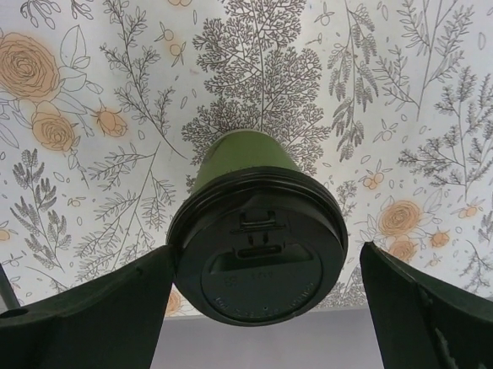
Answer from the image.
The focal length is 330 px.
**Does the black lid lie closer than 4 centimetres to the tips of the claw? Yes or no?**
Yes.

